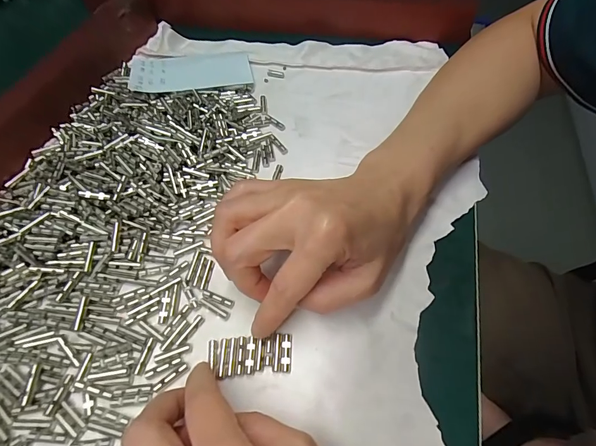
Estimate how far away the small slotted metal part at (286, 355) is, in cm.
20.4
